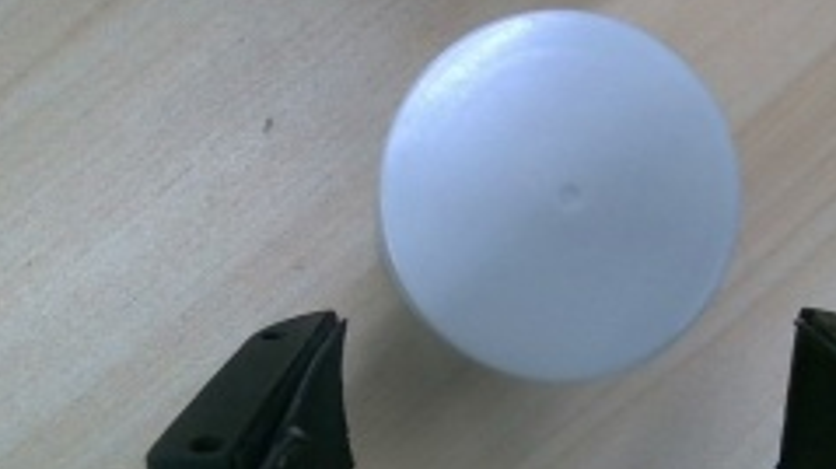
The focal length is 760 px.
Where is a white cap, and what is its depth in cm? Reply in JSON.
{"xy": [561, 173], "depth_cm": 8.1}
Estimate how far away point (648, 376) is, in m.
0.143
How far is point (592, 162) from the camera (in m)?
0.082
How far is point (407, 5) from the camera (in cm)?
13.1
